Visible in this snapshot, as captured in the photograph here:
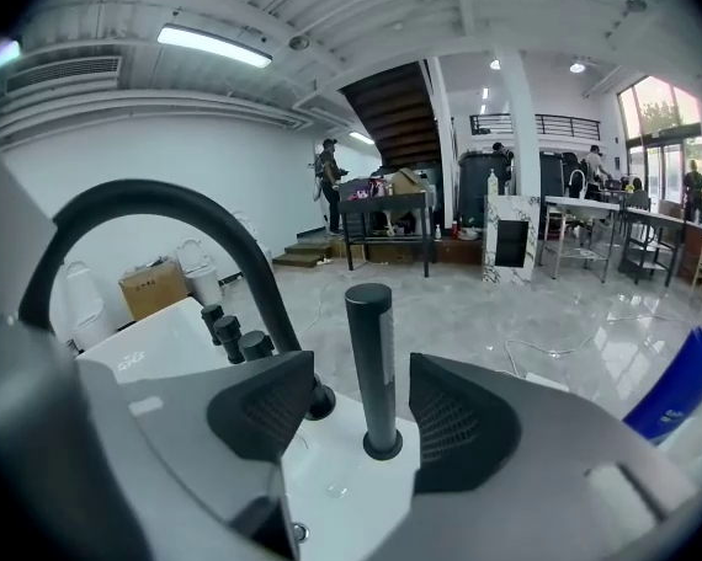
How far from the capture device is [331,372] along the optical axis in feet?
3.179

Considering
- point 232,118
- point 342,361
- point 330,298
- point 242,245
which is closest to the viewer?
point 242,245

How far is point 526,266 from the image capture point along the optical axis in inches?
50.13

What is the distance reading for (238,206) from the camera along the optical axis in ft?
8.420

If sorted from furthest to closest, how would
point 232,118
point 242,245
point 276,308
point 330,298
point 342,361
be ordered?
point 232,118 → point 330,298 → point 342,361 → point 276,308 → point 242,245

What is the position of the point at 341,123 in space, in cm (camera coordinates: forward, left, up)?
(325.6, 24.4, 338.3)

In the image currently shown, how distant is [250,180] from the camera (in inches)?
103.78

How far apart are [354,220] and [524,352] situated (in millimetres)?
2359

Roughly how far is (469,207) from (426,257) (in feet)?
3.057

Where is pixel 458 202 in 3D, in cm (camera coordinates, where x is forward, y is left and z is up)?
(210.5, -142.1, 102.3)

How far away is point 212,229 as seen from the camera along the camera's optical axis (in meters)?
0.116

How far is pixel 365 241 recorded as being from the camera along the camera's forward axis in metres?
2.235

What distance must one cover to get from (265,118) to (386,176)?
2.373 m

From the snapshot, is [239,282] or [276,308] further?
[239,282]

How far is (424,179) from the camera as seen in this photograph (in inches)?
105.75

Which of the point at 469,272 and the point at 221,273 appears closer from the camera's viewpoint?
the point at 469,272

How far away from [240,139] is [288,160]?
104.4 centimetres

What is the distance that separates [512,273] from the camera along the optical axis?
136.9cm

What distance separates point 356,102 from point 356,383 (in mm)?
3785

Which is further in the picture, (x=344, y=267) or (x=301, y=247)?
(x=301, y=247)

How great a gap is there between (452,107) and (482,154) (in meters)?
5.975

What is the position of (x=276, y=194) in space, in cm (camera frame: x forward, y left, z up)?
(311.1, 138.8, 155.3)

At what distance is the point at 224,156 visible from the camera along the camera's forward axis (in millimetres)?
2184
